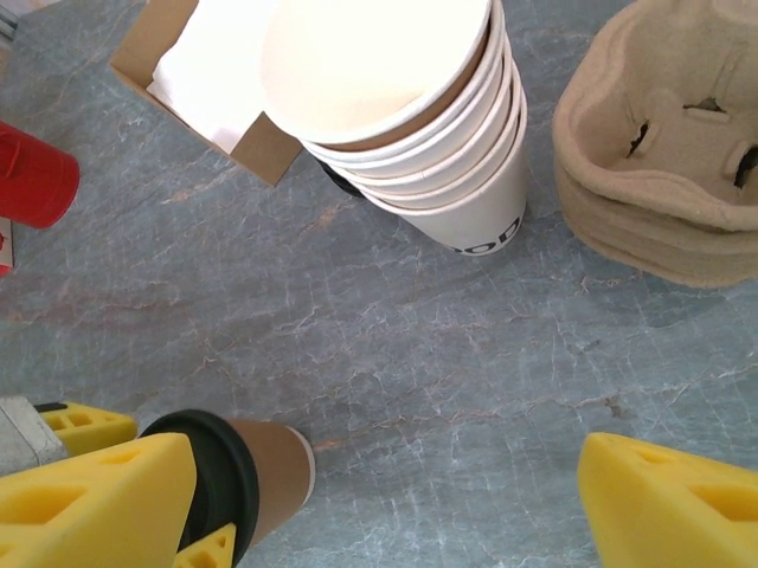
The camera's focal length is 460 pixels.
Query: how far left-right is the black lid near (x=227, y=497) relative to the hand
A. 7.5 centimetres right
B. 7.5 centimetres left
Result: B
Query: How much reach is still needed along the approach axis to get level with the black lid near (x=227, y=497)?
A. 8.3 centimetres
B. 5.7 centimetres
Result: A
